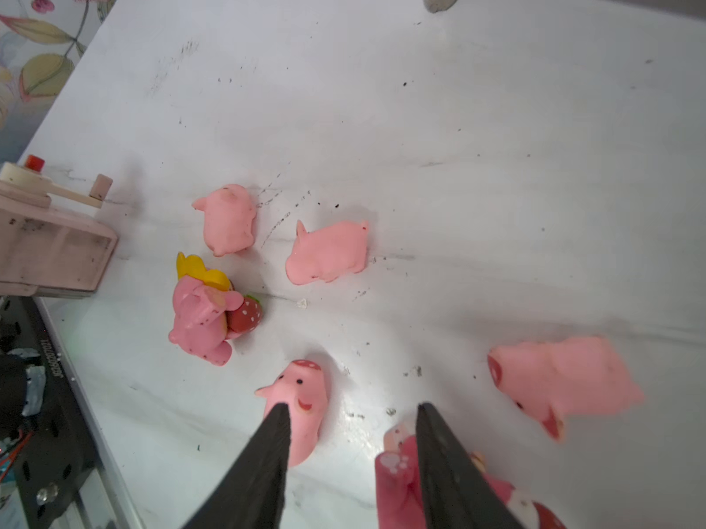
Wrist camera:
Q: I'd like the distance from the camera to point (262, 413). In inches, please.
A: 7.2 in, roughly.
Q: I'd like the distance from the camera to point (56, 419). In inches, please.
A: 9.2 in, roughly.
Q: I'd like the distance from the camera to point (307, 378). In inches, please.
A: 6.1 in, roughly.
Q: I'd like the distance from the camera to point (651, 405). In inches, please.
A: 4.8 in, roughly.
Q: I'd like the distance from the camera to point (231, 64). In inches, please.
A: 9.6 in, roughly.
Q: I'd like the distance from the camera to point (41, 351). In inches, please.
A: 10.0 in, roughly.
